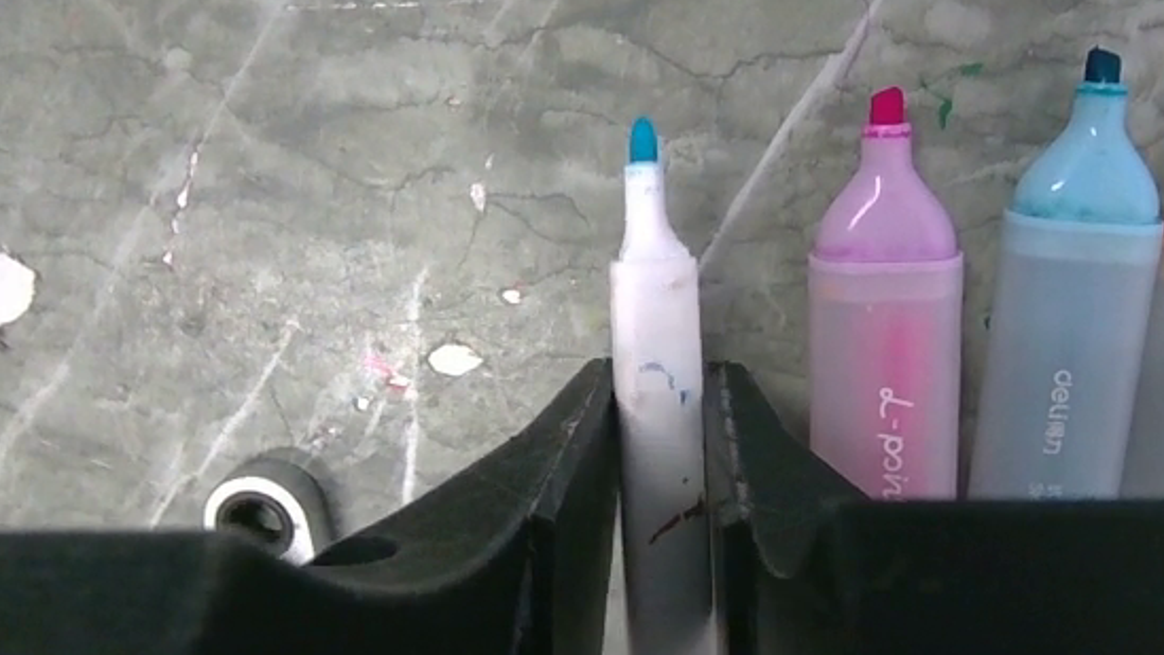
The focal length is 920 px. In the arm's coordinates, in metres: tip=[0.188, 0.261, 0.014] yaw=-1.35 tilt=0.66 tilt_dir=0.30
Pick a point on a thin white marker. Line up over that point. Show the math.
Thin white marker: at (662, 376)
Where the gripper would land: (668, 382)
Error right in the picture ≈ 0.000 m
Error up in the picture ≈ 0.005 m
Picture right, in the arm's axes = (cos(yaw), sin(yaw)) = (cos(-1.35), sin(-1.35)) = (0.219, -0.976)
Picture up, in the arm's axes = (-sin(yaw), cos(yaw)) = (0.976, 0.219)
Move = error right × picture right + error up × picture up = 0.000 × (0.219, -0.976) + 0.005 × (0.976, 0.219) = (0.005, 0.001) m
New position = tip + move = (0.188, 0.261) + (0.005, 0.001) = (0.193, 0.262) m
Distance to move = √(0.005² + 0.001²) = 0.005 m
Lined up before the move (within 0.02 m)? 0.005 < 0.02, so yes
